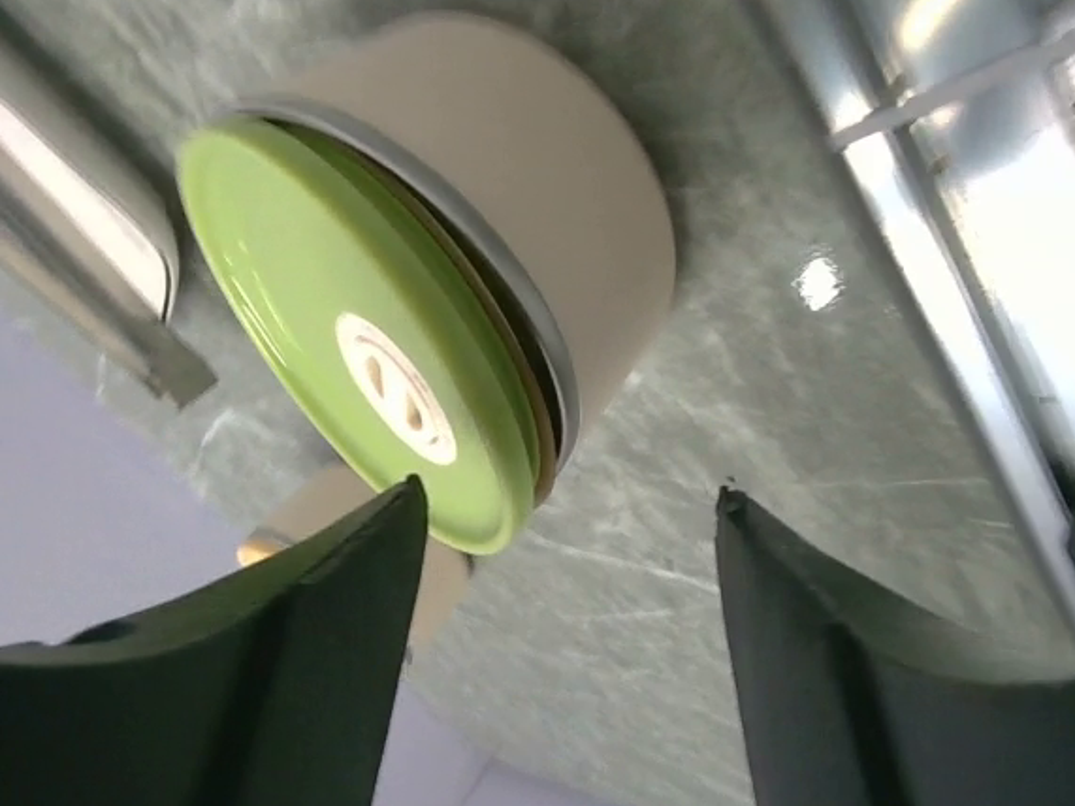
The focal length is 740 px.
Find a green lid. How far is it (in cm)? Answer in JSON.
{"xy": [362, 315], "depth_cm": 16.0}
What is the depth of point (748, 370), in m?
0.217
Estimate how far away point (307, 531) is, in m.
0.377
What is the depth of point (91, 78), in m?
0.296
